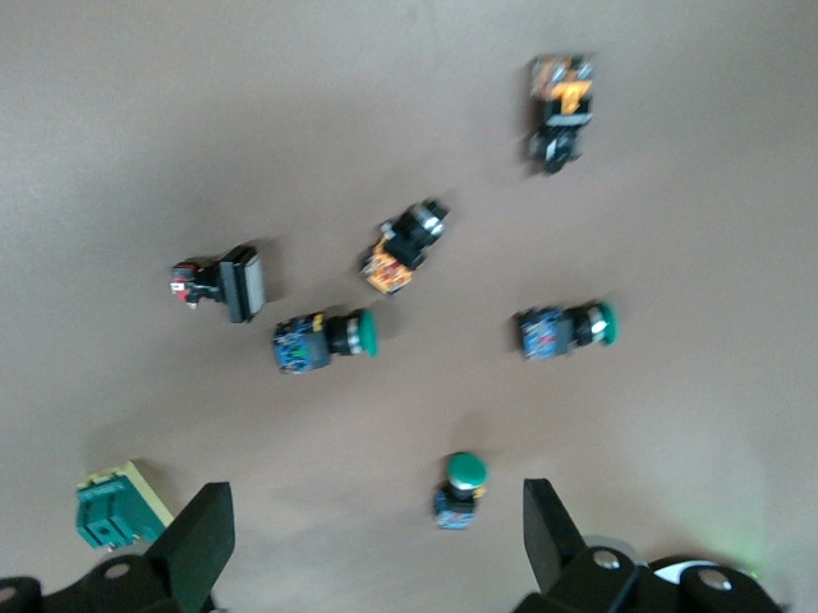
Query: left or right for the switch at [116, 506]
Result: left
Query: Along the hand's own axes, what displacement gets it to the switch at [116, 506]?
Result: left by 0.241 m, down by 0.140 m, forward by 0.245 m
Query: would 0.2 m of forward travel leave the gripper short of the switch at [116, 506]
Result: yep
